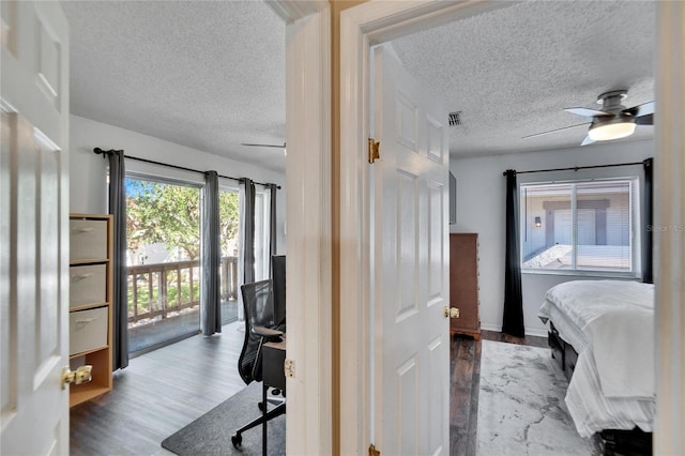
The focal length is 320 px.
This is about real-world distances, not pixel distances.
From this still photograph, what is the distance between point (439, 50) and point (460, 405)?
8.32 ft

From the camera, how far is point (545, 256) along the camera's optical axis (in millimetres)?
4332

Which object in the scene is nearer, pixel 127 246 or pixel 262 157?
pixel 127 246

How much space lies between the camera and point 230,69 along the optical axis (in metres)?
2.10

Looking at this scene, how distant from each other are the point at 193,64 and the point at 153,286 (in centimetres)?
284

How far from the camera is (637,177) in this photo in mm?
3812

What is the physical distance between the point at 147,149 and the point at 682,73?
4.07m

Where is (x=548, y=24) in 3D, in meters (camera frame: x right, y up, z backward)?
(1.07, 1.06, -1.67)

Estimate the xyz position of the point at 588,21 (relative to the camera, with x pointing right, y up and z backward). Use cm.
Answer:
(126, 106, -165)

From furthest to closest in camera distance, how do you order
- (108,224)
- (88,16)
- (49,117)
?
(108,224) > (88,16) > (49,117)

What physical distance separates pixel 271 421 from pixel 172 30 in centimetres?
257

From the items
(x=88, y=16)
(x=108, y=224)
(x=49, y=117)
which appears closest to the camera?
(x=49, y=117)

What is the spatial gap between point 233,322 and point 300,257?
166 inches

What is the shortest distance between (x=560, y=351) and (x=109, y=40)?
13.7 feet

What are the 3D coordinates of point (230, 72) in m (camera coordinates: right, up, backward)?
(-0.74, 1.04, -2.14)

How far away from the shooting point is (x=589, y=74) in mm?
2197

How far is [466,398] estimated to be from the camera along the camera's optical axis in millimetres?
2605

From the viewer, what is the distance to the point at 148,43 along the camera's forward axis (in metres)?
1.81

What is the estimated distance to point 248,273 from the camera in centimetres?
469

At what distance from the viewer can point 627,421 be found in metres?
1.72

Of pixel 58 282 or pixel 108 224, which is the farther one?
pixel 108 224

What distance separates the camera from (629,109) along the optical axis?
228 centimetres

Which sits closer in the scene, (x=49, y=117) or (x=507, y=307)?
(x=49, y=117)
